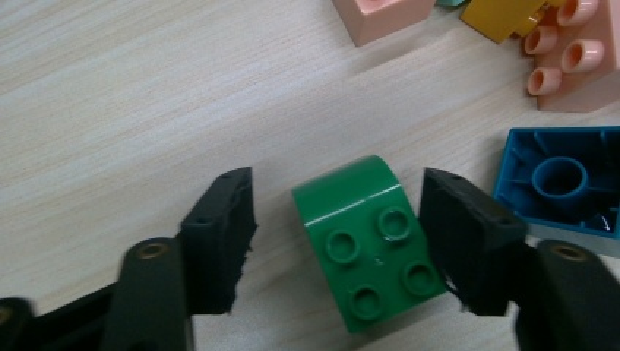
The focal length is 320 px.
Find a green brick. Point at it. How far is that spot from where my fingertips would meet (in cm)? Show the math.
Where the fingertips would meet: at (336, 196), depth ≈ 11.4 cm
Green brick: at (356, 212), depth ≈ 9.1 cm
Forward = object depth − fingertip depth = 9.1 − 11.4 = -2.3 cm
Right of the fingertips ≈ 0.4 cm
Down from the fingertips ≈ 0.3 cm
Straight-line distance = √(forward² + right² + down²) = √((-2.3)² + 0.4² + 0.3²) = 2.4 cm
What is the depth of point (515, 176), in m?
0.108
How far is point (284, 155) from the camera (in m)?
0.118
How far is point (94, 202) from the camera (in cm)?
11.8
